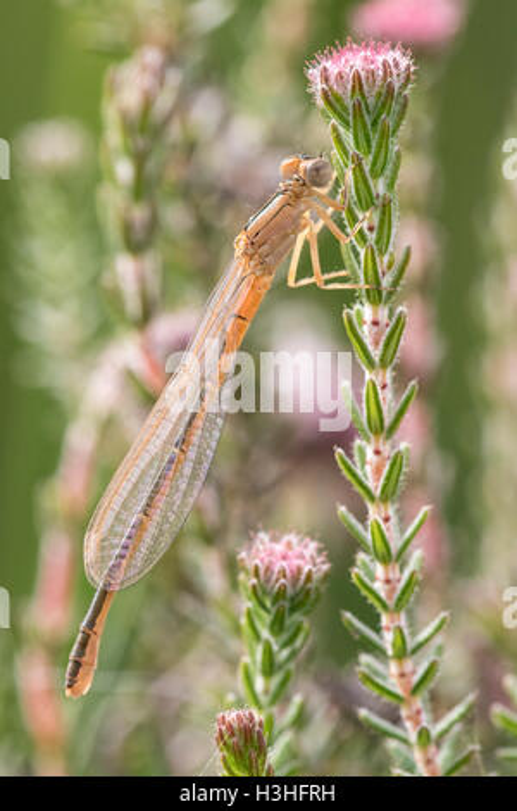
What is the true 3D distance from the green leaf near x=359, y=342 to the orange damselfly near x=195, y=430? Measure in meters. Just the number. -> 0.030
Depth reading at the green leaf near x=359, y=342? Measure in meters. Just the number. -> 0.083
Range to the clustered pink florets near x=364, y=64? Measure in meters. Just the number. -> 0.082
For this image, is the orange damselfly near x=195, y=430 less than 0.2 meters away from the camera? -> yes
Pixel x=278, y=128 — depth? Measure in meters. Just the number. -> 0.139
